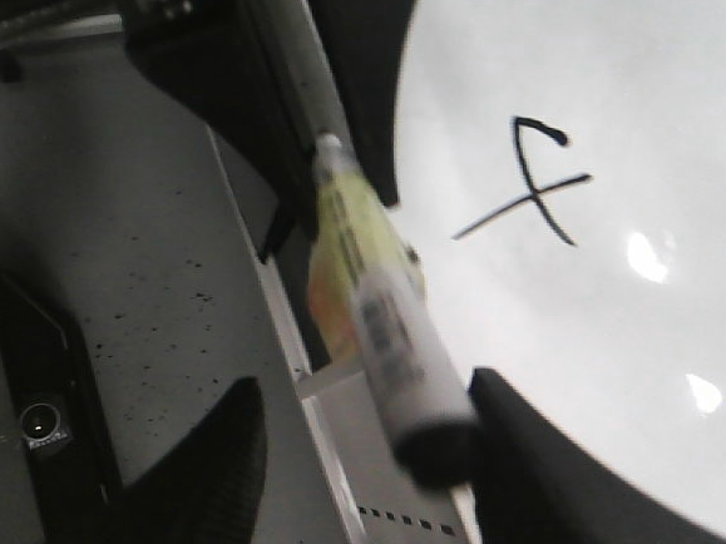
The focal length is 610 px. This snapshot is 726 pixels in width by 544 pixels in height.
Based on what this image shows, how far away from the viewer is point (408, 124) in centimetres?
30.1

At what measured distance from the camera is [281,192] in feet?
0.51

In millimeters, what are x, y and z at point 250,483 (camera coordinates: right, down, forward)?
(-18, 33, 97)

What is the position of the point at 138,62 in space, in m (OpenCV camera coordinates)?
(-0.045, -0.042, 0.123)

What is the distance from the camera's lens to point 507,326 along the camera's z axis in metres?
0.28

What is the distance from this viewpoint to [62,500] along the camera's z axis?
0.83 meters

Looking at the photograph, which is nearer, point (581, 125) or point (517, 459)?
point (517, 459)

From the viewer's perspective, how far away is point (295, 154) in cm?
14.9

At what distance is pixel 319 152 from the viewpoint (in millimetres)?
162

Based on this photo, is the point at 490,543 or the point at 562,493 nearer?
the point at 562,493

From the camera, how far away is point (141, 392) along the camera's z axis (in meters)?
1.05

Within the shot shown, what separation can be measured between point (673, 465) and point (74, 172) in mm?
1129

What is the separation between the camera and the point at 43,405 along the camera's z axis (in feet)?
2.70

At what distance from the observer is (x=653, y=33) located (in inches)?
9.57

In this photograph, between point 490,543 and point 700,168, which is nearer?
point 490,543

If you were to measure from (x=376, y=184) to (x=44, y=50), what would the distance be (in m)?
1.25

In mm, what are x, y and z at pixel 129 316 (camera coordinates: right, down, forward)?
(-408, 77, 1085)

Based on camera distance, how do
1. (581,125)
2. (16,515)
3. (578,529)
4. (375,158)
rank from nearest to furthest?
(578,529)
(375,158)
(581,125)
(16,515)

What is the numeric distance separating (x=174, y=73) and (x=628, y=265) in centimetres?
19.8

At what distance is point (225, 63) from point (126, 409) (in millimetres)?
1010

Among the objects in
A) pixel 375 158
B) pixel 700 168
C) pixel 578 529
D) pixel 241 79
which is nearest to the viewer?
pixel 578 529

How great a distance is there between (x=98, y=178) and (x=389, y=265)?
3.764ft
